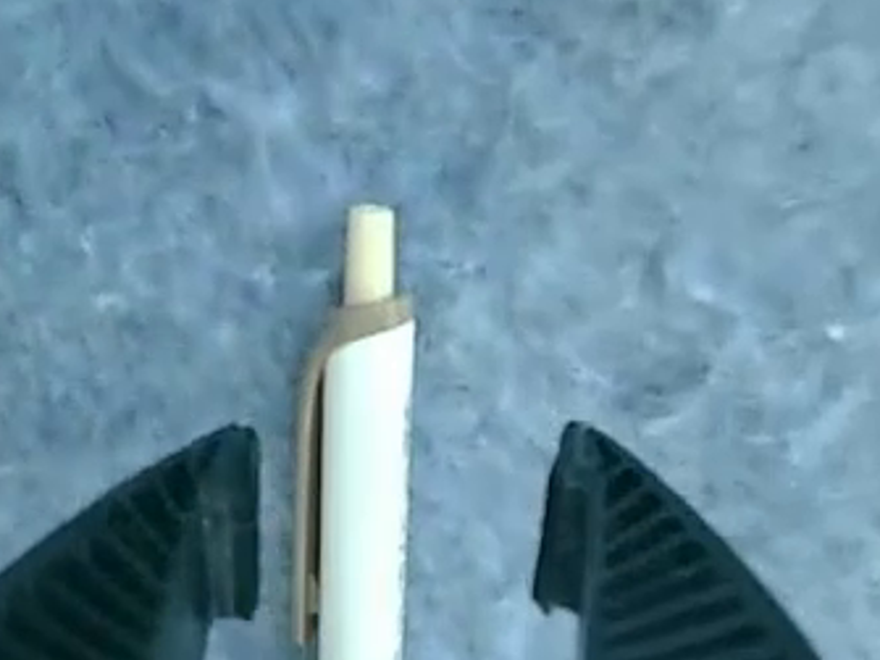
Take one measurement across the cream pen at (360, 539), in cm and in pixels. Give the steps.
Physical span ~ 1.3 cm
Endpoints: (296, 537), (406, 541)
Span in pixels = sqrt((406 - 296)**2 + (541 - 537)**2) = 110 px
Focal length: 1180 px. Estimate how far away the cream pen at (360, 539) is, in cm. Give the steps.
Distance from the camera = focal length * physical span / span in pixels = 1180 * 1.3 / 110 = 13.9 cm
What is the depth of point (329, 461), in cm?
13.7
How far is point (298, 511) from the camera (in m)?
0.14
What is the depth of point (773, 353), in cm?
14.2
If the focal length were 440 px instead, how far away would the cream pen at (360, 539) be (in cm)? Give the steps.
Distance from the camera = focal length * physical span / span in pixels = 440 * 1.3 / 110 = 5.2 cm
